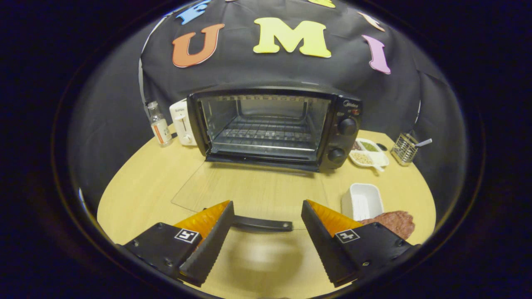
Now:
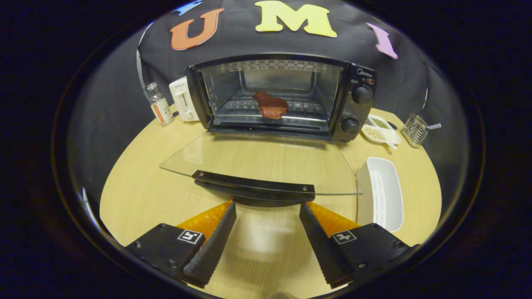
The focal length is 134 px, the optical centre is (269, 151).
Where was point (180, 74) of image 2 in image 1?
[179, 93]
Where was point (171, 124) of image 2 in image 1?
[170, 146]
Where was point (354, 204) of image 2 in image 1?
hidden
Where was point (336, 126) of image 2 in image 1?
[323, 156]
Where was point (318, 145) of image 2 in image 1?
[306, 173]
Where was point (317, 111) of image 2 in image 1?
[307, 140]
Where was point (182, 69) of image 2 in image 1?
[181, 89]
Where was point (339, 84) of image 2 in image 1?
[326, 117]
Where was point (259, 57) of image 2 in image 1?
[254, 91]
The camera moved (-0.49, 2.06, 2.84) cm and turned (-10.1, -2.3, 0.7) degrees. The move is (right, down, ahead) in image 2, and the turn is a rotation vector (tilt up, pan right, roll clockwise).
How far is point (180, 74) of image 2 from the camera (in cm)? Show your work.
In image 1: (179, 93)
Lens distortion: too large to triangulate
Depth: about 43.5 cm
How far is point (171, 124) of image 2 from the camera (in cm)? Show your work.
In image 1: (170, 146)
Lens distortion: too large to triangulate
Depth: about 38.2 cm
